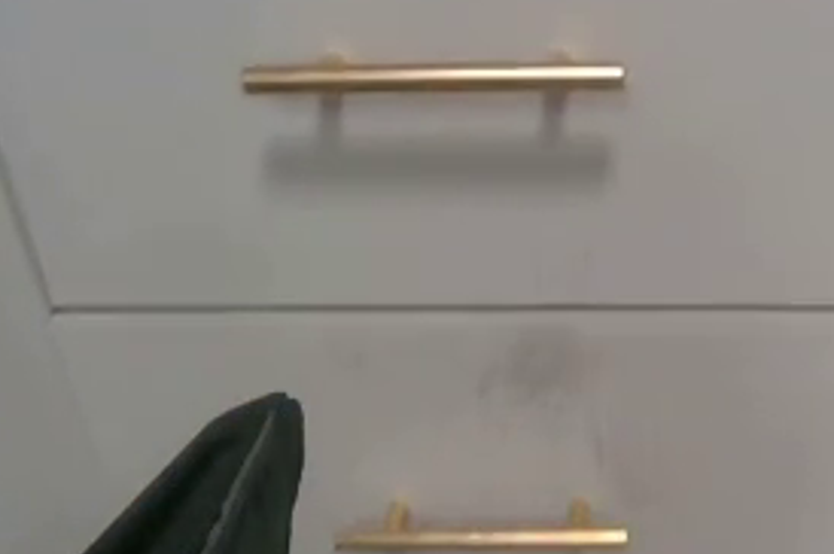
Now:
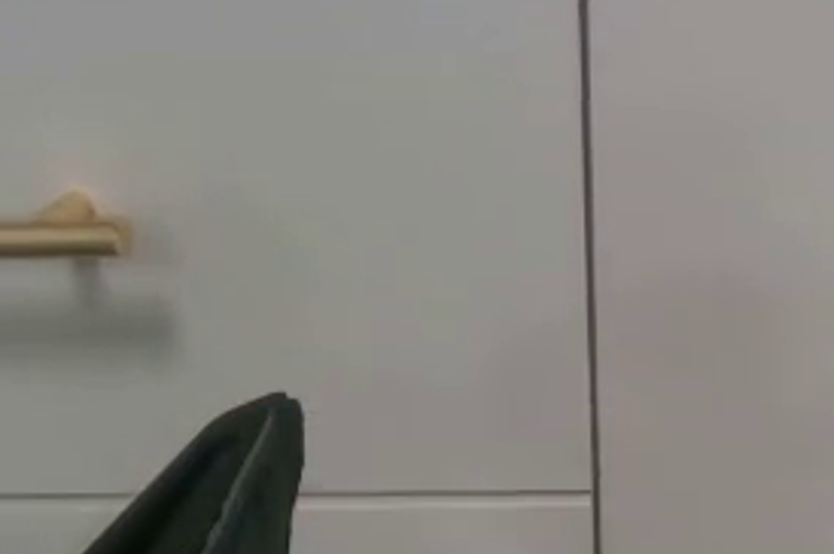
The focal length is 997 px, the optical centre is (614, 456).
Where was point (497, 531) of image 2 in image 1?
[817, 341]
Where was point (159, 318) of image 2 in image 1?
[601, 153]
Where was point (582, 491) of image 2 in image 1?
out of view
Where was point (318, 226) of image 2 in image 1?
[742, 81]
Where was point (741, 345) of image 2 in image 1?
out of view
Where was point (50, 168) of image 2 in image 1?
[558, 31]
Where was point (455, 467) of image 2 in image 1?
[796, 285]
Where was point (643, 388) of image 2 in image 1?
out of view
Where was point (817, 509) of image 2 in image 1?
out of view
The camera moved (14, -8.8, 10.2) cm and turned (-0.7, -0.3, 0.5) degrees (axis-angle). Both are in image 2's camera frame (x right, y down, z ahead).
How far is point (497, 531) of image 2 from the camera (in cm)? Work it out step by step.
Match in image 1: (817, 341)
Lens distortion: small
With the camera's turn undone = (817, 341) rotated by (0.7, 0.3, -0.5) degrees = (822, 327)
Shift in x = 822 - 497 = 325 px
Pixels from centre = 822 - 614 = 208 px
Depth = (focal length * move right - pixels from centre * move ahead) / shift = (997 * 14 - 208 * 10.2) / 325 = (13958 - 2121.6) / 325 = 11836.4 / 325 = 36.4 cm
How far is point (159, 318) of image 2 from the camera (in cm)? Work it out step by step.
Match in image 1: (601, 153)
Lens distortion: small
With the camera's turn undone = (601, 153) rotated by (0.7, 0.3, -0.5) degrees = (603, 140)
Shift in x = 603 - 159 = 444 px
Pixels from centre = 603 - 614 = -11 px
Depth = (focal length * move right - pixels from centre * move ahead) / shift = (997 * 14 - (-11) * 10.2) / 444 = (13958 - (-112.2)) / 444 = 14070.2 / 444 = 31.7 cm
